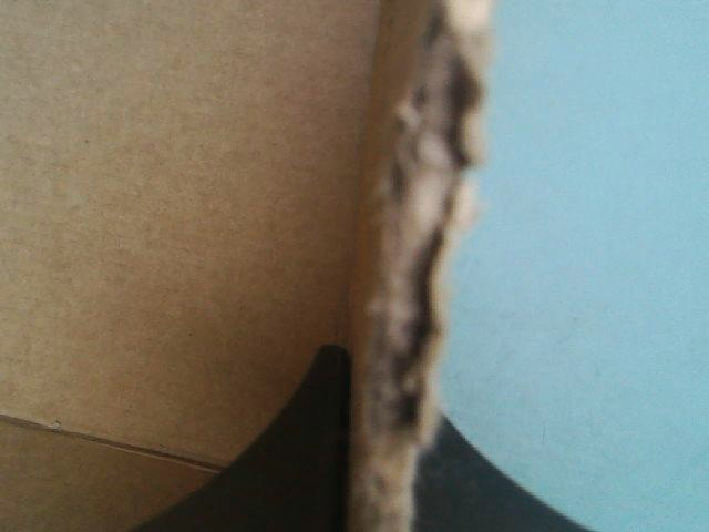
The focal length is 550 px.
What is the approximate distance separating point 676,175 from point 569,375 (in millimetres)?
110

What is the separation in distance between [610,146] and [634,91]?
0.030 m

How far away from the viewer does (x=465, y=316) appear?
0.860 ft

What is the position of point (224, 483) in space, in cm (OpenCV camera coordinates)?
(-1.6, 3.0, 6.9)

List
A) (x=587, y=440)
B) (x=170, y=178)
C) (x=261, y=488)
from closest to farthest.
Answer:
(x=261, y=488) < (x=170, y=178) < (x=587, y=440)

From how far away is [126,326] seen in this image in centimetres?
15.6

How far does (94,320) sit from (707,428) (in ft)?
0.891

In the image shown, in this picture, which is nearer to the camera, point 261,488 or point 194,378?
point 261,488

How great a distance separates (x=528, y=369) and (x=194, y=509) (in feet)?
0.740

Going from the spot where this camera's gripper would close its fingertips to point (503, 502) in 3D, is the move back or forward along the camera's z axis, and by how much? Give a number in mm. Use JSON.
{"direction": "back", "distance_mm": 57}

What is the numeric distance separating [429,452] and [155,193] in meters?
0.107

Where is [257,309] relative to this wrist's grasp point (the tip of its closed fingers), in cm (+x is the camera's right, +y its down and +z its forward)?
(-2.9, -1.2, 3.4)

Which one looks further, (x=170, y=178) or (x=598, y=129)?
(x=598, y=129)

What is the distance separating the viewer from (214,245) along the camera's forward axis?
0.505 feet

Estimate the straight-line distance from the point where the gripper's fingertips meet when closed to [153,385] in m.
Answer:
0.068

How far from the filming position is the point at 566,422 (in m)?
0.260

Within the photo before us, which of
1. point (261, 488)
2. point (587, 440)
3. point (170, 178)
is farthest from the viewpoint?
point (587, 440)

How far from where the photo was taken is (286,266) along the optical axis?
0.156 metres

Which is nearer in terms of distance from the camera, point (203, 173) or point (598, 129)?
point (203, 173)

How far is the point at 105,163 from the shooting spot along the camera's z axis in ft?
0.491

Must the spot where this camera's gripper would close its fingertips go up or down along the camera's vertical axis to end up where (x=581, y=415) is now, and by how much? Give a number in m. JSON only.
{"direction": "down", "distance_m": 0.050}

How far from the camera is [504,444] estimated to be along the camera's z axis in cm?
25.9

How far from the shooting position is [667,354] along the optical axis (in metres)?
0.263

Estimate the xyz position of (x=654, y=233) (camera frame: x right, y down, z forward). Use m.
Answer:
(0.145, -0.003, 0.267)

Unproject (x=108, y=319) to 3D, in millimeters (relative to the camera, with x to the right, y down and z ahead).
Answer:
(-69, 22, 155)

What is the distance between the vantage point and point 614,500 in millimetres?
259

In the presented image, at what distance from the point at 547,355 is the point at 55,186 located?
0.714ft
